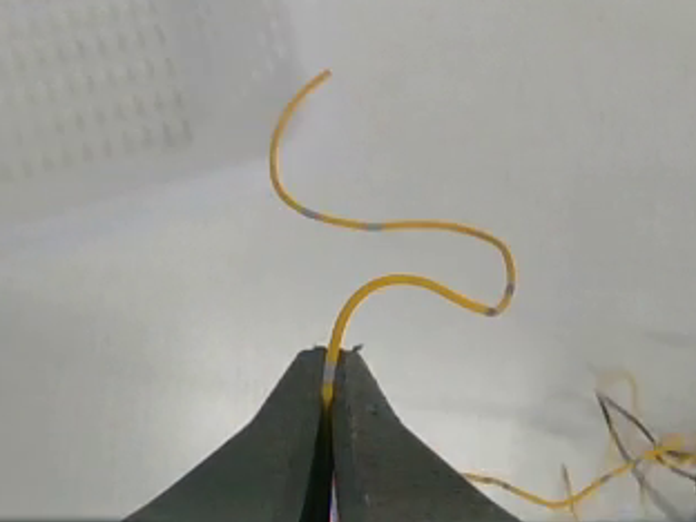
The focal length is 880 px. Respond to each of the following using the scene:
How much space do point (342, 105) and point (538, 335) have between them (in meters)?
0.154

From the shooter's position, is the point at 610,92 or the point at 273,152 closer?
the point at 273,152

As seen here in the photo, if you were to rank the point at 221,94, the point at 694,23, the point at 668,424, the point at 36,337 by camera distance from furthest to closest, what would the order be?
the point at 694,23
the point at 668,424
the point at 221,94
the point at 36,337

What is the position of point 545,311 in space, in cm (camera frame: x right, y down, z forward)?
(9.8, 2.7, 45.7)

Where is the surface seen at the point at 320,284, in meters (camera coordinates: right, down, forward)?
(-0.017, 0.012, 0.429)

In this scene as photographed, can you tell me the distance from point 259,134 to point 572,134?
0.168m

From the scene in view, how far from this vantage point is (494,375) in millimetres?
446

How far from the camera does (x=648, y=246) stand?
476 mm

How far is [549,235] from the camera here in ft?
1.516

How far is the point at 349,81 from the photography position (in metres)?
0.445

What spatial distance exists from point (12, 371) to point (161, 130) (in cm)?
13.0

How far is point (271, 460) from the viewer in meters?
0.094

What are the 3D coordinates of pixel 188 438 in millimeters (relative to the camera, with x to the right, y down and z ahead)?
(-77, 83, 406)

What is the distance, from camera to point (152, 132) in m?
0.412

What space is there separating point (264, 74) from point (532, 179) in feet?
0.488

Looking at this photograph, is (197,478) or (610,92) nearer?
(197,478)

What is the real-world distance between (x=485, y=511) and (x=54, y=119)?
36.5 centimetres

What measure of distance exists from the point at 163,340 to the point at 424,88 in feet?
0.602

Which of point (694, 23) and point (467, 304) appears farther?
point (694, 23)

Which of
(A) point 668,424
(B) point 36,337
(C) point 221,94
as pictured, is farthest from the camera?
(A) point 668,424

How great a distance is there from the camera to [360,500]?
83mm

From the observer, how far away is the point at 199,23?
42.7 centimetres

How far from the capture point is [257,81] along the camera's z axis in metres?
0.434
